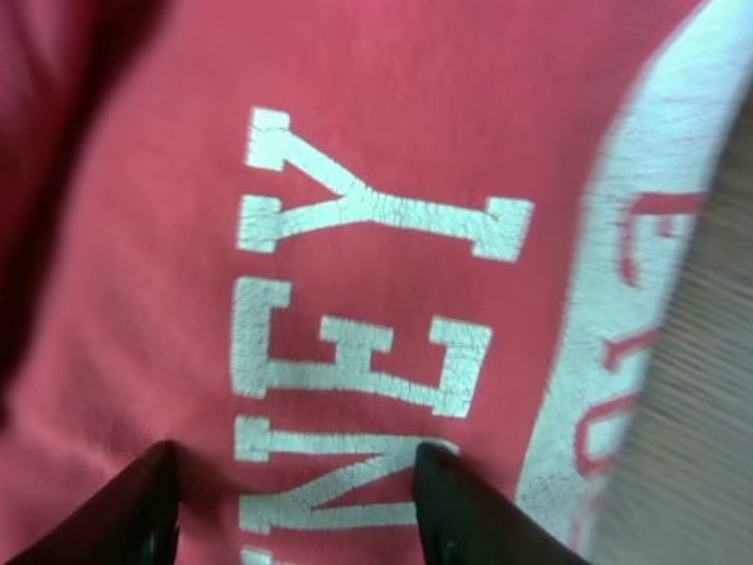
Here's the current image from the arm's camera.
Prompt: Is the white label at (363,338) further left than the gripper is? (yes/no)
Response: no

Prompt: How much up or down, in tool terms, separates the jaws' aim from the white label at (363,338)?
Response: up by 23 millimeters

Prompt: remaining TCP advance to the white label at (363,338)?
Response: 7 millimeters

